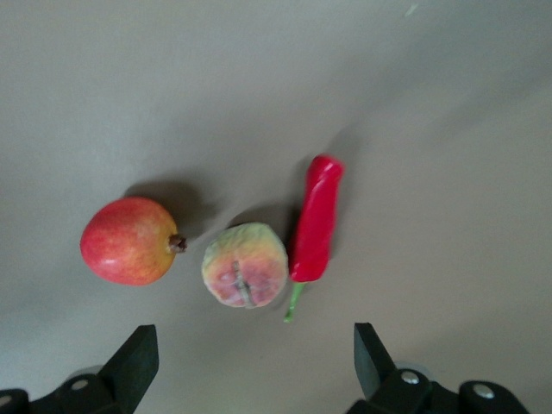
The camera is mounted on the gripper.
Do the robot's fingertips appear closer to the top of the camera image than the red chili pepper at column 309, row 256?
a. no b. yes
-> a
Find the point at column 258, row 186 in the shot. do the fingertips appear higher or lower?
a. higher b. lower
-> b
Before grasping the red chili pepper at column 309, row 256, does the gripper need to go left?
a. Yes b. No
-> b
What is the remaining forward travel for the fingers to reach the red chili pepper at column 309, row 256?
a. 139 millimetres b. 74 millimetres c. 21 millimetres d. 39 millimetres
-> a
